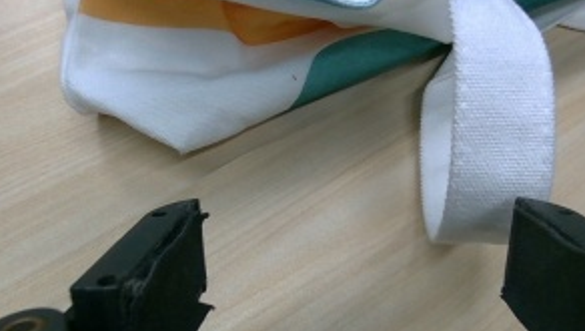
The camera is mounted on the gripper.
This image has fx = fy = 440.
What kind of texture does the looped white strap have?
It has a coarse, woven texture like webbing.
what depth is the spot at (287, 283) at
14.3 centimeters.
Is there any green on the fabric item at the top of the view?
Yes, there is.
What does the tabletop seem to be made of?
It looks like light-colored wood or a wood-look laminate.
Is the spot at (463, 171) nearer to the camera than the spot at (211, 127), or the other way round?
The spot at (463, 171).
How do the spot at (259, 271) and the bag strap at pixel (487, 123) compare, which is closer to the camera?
The bag strap at pixel (487, 123).
